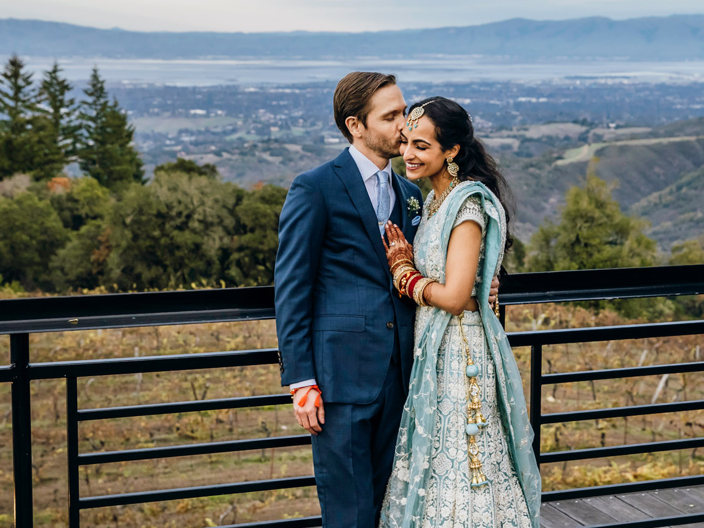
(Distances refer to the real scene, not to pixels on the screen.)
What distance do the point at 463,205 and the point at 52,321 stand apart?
3.16ft

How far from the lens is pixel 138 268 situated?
22017 millimetres

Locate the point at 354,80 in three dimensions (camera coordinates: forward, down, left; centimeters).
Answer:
(227, -42, -1)

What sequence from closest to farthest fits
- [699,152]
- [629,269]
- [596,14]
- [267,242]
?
1. [629,269]
2. [267,242]
3. [699,152]
4. [596,14]

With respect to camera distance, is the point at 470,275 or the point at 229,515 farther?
the point at 229,515

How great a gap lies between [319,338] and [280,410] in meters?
8.75

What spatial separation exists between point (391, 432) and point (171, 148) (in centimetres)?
3967

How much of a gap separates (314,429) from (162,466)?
7.87 metres

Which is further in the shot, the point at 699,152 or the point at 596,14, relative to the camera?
the point at 596,14

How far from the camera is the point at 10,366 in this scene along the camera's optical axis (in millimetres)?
2344

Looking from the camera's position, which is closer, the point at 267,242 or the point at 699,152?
the point at 267,242

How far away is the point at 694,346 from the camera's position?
551 inches

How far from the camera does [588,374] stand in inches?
104

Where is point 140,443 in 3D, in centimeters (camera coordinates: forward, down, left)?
(944, 171, 200)

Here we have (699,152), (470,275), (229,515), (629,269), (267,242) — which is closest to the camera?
(470,275)

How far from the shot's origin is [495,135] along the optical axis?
136ft

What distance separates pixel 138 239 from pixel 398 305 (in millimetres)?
20524

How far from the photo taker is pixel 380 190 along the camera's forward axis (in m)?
2.33

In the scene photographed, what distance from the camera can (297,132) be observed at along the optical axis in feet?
142

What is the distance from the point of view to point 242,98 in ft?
171

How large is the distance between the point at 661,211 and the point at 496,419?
3934 centimetres

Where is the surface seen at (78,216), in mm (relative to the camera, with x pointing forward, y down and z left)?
(28164, -1332, 7690)

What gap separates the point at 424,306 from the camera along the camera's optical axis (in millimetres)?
2294
